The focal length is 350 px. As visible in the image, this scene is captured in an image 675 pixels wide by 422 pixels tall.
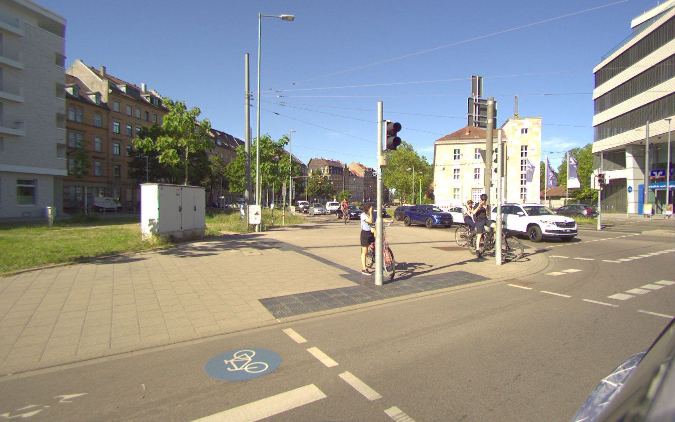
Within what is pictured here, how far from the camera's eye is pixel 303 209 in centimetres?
5680

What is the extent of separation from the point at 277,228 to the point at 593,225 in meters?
19.2

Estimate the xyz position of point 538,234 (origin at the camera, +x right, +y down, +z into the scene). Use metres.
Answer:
(9.01, 1.14, 15.31)

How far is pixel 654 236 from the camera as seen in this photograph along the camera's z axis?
607 inches

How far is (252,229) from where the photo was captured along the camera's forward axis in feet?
54.4

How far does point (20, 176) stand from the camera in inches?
1209

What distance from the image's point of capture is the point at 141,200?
11061mm

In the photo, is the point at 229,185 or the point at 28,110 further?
the point at 229,185

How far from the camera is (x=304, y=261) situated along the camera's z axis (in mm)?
8562

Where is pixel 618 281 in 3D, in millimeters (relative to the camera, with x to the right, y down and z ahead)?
(5822, 1460, 7124)

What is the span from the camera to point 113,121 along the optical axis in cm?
5677

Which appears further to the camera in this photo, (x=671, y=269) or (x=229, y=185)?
(x=229, y=185)

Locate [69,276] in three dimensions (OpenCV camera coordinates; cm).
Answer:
(-489, 125, 646)

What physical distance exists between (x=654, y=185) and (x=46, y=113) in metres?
64.2

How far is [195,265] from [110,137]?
5965cm

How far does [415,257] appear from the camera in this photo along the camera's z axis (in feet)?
31.9

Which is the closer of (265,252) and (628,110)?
(265,252)

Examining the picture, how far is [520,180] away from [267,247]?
2373 inches

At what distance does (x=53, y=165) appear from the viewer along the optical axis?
32.9 m

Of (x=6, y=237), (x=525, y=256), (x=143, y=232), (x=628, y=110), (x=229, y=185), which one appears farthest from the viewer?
(x=229, y=185)

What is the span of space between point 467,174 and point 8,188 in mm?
62516

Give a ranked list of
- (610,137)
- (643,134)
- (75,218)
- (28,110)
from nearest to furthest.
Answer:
(75,218) → (28,110) → (643,134) → (610,137)

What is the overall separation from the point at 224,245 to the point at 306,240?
3064 mm
